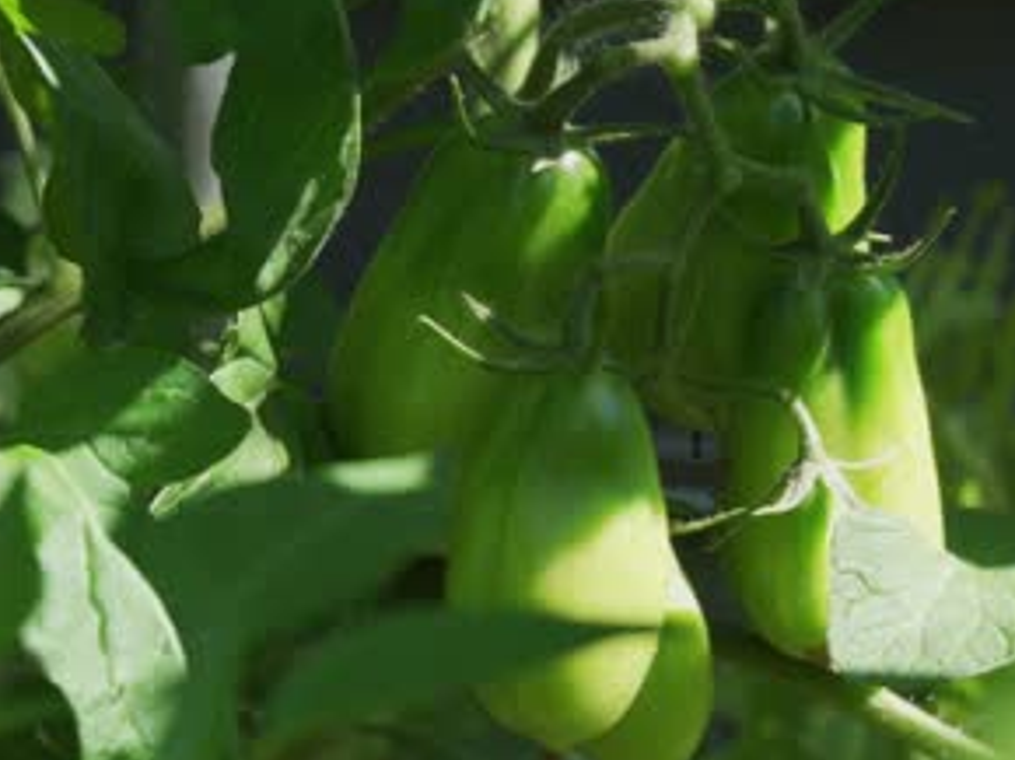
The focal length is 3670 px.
sensor-to-sunlit leaf at 929,604 distance: 0.652 m
the cluster of green fruit at 624,344 distance from the sunlit leaf at 929,604: 0.081 m
estimated depth of the green tomato at 852,432: 0.681 m
direct distance the green tomato at 852,432–the point at 624,688: 0.079 m
the cluster of green fruit at 624,344 depth estimate: 0.690 m
the point at 631,513 minus the point at 449,646 depth: 0.240 m
